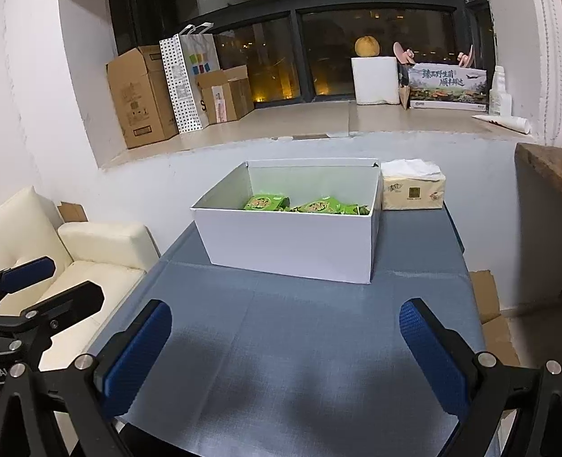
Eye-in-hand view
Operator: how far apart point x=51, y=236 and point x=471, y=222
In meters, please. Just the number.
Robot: 1.691
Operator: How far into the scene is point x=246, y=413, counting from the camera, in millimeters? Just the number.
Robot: 259
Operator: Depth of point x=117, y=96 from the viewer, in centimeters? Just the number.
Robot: 88.2
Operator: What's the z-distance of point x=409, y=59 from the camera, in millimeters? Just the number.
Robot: 832
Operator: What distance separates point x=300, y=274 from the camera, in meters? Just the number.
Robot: 0.428
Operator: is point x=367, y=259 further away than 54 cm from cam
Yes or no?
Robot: No
